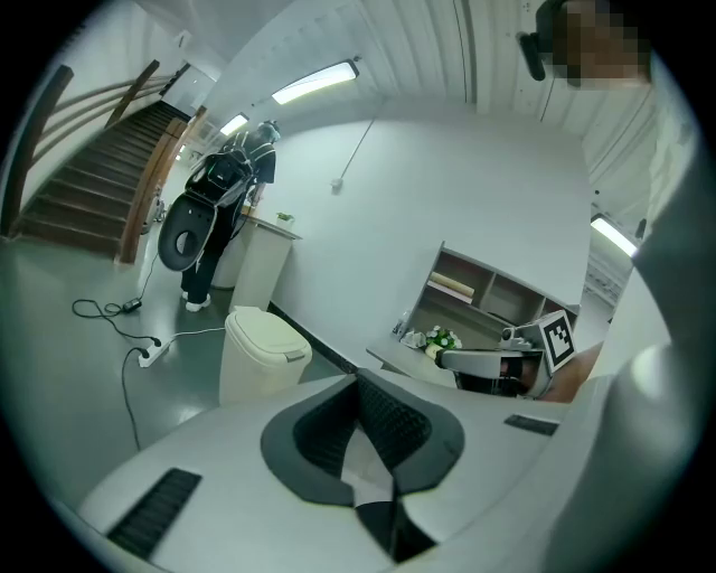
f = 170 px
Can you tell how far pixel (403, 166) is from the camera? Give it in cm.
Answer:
About 116.5 centimeters from the camera.
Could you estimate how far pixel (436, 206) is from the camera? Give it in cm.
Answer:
Roughly 103.6 centimeters from the viewpoint.
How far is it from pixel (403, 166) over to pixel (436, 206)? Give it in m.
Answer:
Around 0.471 meters, point to point.
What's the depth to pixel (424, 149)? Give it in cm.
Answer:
Estimated at 110.1 centimeters.
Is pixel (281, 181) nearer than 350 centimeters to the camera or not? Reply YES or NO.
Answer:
YES.
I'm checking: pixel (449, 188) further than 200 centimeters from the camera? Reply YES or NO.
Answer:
NO.
